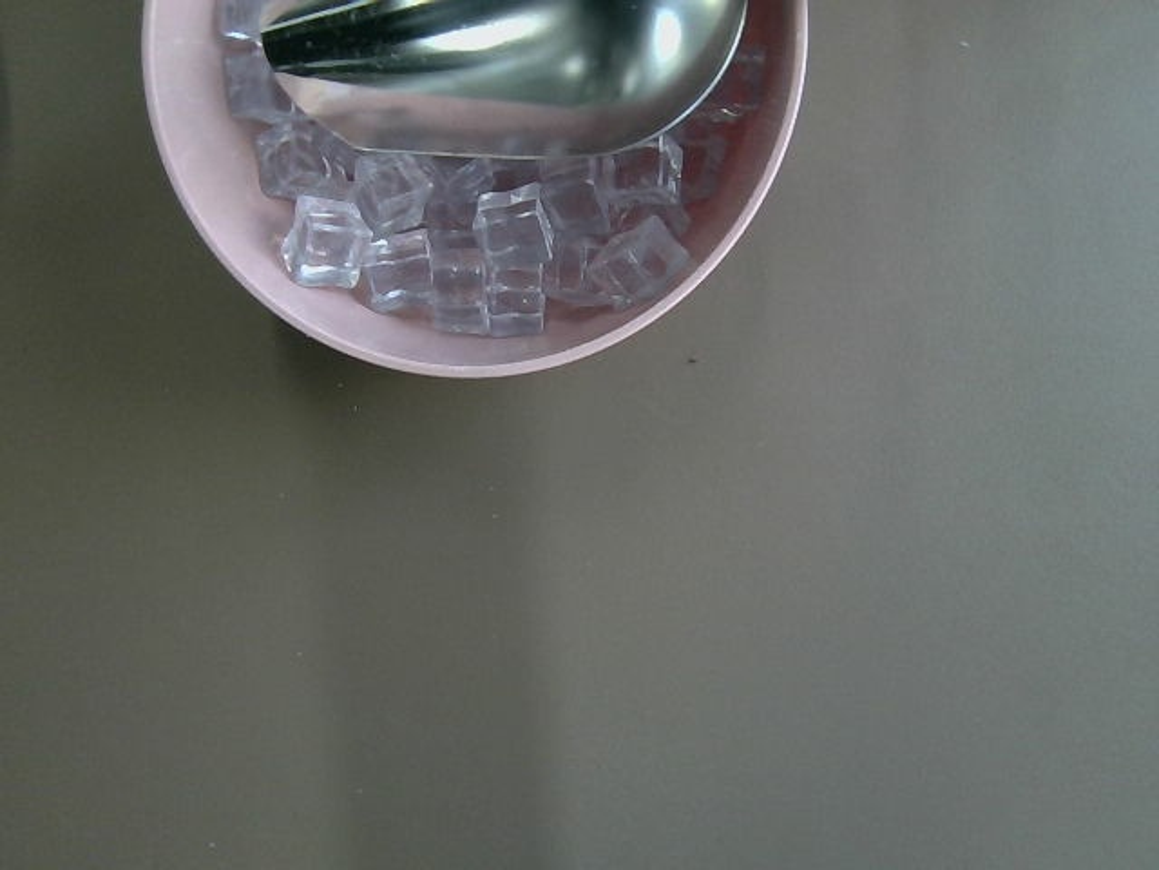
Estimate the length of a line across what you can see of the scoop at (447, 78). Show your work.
True span ≈ 13.8 cm
Edges: (277, 78), (718, 78)
Span in pixels = 718 - 277 = 441 px
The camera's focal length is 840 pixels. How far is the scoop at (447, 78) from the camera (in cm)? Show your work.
Depth = focal length * true span / span in pixels = 840 * 13.8 / 441 = 26.3 cm
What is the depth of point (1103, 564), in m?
0.336
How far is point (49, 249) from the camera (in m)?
0.356
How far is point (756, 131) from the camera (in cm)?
26.8
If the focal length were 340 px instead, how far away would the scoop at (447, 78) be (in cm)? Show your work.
Depth = focal length * true span / span in pixels = 340 * 13.8 / 441 = 10.6 cm
